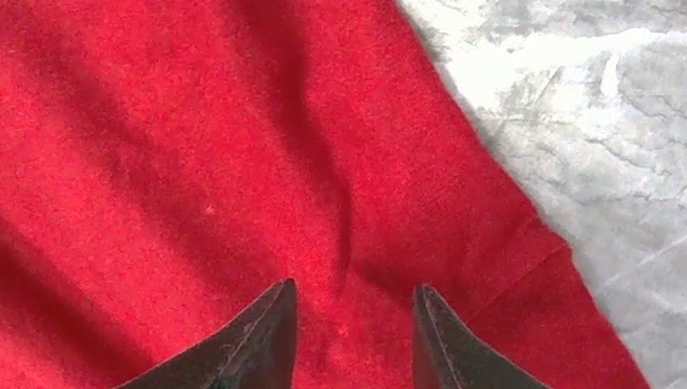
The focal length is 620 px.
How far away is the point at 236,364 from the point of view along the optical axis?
0.301 ft

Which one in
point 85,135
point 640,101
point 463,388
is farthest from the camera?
point 85,135

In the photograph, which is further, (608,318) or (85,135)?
(85,135)

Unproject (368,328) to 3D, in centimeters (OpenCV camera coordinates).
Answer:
(0.7, 3.8, 17.4)

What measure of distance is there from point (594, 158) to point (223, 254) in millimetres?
105

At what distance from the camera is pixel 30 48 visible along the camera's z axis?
180 mm

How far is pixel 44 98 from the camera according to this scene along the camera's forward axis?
184 mm

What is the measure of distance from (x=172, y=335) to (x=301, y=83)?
0.093 m

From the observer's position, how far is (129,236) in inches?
7.45

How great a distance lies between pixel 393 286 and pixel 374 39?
6.5 cm

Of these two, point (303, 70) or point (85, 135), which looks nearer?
point (303, 70)

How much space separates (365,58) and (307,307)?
72mm

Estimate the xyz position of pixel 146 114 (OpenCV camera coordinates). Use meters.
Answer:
(-0.055, -0.022, 0.175)

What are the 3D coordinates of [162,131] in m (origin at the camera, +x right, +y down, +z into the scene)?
(-0.050, -0.017, 0.175)

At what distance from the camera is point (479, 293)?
0.161 metres

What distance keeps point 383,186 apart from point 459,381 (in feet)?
0.270

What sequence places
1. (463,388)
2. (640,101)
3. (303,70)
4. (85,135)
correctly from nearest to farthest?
(463,388) → (640,101) → (303,70) → (85,135)

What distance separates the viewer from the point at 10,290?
0.209 meters

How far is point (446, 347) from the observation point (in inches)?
3.81

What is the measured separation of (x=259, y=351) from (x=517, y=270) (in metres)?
0.082

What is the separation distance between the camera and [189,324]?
192 mm

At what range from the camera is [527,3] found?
0.452ft
